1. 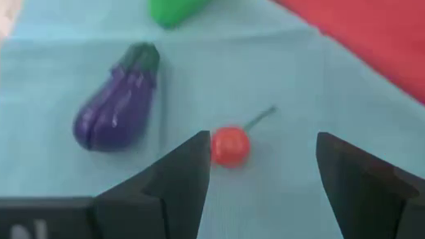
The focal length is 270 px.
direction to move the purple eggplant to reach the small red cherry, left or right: right
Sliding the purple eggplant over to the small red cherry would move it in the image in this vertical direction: down.
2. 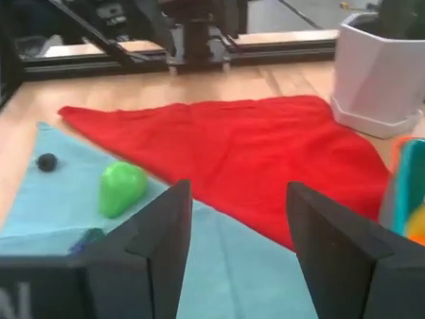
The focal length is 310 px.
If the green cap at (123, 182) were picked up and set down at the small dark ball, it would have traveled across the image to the left.
